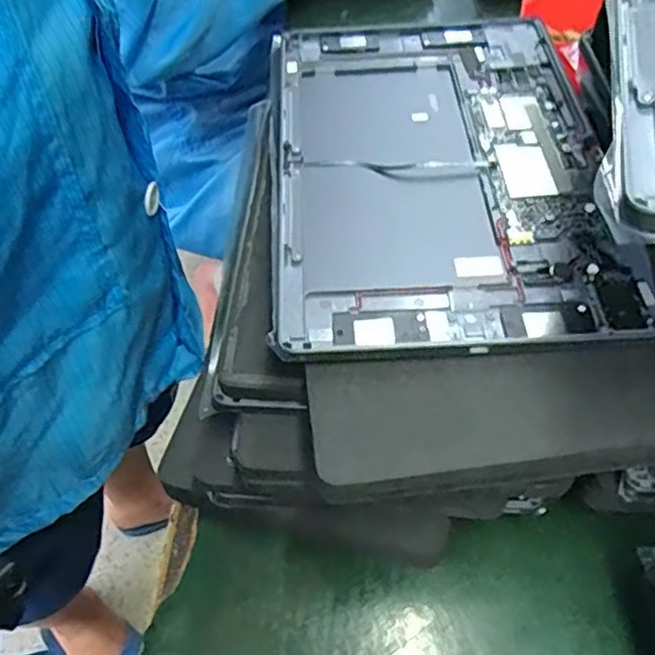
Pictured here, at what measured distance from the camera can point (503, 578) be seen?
0.320 metres

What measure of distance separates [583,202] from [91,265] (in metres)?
0.255

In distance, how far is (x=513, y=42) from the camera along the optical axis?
39.5cm

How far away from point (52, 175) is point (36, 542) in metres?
0.329

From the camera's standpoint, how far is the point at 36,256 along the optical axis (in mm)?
299

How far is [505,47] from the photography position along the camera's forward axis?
0.392m

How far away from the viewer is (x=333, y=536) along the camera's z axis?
1.061 ft

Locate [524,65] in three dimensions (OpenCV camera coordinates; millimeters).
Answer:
(116, -154, 380)

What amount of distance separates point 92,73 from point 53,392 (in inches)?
7.60

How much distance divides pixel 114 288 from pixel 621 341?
265mm

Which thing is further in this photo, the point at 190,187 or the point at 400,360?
the point at 190,187

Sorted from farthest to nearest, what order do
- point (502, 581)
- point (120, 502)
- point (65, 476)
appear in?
1. point (120, 502)
2. point (65, 476)
3. point (502, 581)

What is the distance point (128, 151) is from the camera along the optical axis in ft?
1.097

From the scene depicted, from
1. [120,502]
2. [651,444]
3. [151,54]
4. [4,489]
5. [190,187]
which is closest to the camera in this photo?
[651,444]

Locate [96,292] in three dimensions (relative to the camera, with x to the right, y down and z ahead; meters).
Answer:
(-0.130, -0.019, 0.354)

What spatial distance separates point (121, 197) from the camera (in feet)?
1.108

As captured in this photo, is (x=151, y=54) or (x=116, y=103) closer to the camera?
(x=116, y=103)

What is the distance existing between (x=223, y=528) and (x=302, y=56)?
287 mm

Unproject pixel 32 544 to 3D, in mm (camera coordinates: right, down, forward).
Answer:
(-228, 168, 481)

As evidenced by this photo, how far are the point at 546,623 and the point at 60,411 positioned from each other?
306 millimetres

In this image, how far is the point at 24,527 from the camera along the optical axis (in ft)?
1.447

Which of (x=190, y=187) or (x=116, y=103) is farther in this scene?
(x=190, y=187)

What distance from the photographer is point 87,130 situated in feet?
0.963
